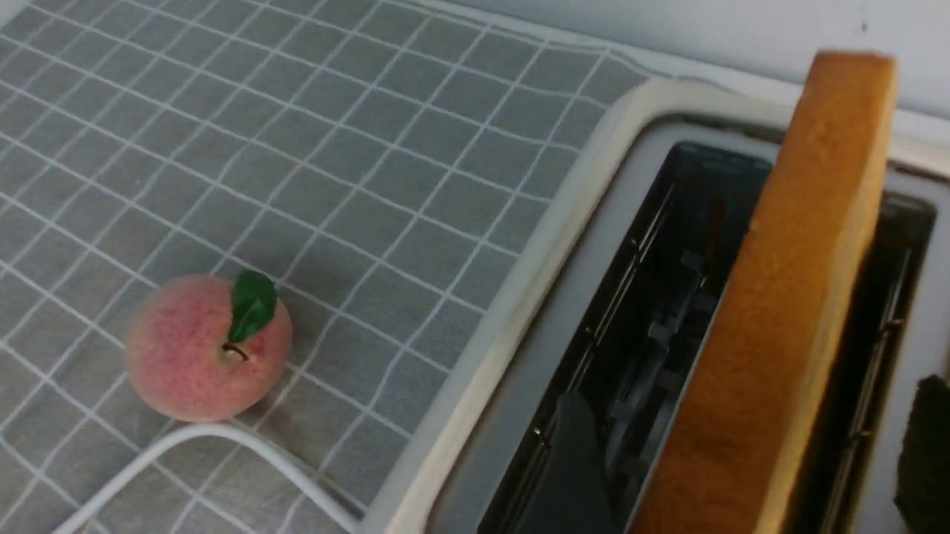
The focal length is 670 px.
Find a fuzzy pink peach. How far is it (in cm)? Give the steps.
Location: (193, 379)
Opposite edges: (178, 418), (231, 283)
Size in the image = sqrt((231 - 178)^2 + (418 - 283)^2) = 145 px
True size: about 7.1 cm
Distance from the camera = focal length * true size / size in the image = 670 * 7.1 / 145 = 32.8 cm
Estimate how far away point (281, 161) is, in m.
0.461
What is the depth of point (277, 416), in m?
0.361
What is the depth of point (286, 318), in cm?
36.7
